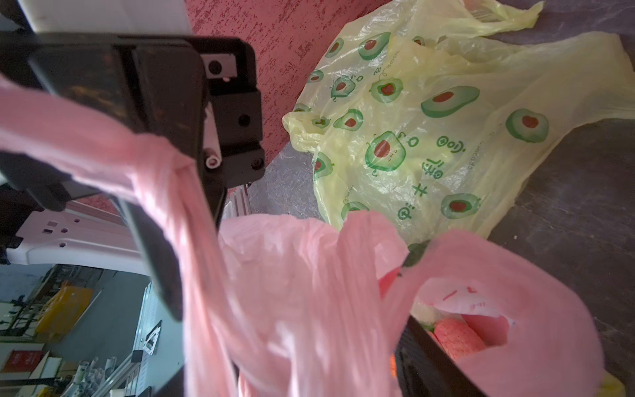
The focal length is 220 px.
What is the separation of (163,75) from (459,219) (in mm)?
295

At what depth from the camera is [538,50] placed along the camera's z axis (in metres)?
0.277

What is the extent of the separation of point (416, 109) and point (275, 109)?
1.338 ft

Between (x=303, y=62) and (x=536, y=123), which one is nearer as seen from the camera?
(x=536, y=123)

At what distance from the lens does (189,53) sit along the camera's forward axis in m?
0.080

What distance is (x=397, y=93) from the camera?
1.126ft

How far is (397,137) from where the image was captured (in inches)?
13.18

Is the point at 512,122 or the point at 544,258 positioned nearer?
the point at 544,258

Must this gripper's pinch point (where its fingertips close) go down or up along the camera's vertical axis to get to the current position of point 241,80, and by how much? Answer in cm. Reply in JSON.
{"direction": "up", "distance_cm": 10.6}

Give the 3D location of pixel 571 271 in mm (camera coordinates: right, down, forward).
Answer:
(241, 67, 208)

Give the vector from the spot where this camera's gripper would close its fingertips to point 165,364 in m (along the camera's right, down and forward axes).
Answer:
(-0.376, 0.351, 0.468)

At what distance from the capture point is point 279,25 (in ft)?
1.700

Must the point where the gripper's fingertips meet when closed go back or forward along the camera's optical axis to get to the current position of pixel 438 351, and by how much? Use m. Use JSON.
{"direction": "back", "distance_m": 0.030}

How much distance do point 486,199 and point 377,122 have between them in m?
0.178

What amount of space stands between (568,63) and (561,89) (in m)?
0.037

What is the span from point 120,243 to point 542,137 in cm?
55.0

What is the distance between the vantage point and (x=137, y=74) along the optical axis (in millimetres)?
72

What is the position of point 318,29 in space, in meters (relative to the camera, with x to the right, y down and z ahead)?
(0.014, -0.381, 0.551)

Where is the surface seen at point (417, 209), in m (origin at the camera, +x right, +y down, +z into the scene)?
(0.142, 0.020, 0.304)

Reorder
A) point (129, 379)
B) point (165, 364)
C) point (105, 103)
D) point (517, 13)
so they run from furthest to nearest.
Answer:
point (129, 379), point (165, 364), point (517, 13), point (105, 103)

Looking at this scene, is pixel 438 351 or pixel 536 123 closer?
pixel 438 351

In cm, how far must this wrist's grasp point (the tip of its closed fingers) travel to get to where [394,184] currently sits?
27.1

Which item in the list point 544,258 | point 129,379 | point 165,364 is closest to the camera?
point 544,258

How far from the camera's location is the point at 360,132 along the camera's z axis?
36.2 cm

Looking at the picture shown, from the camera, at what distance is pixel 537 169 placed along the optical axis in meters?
0.254

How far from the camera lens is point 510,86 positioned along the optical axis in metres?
0.273
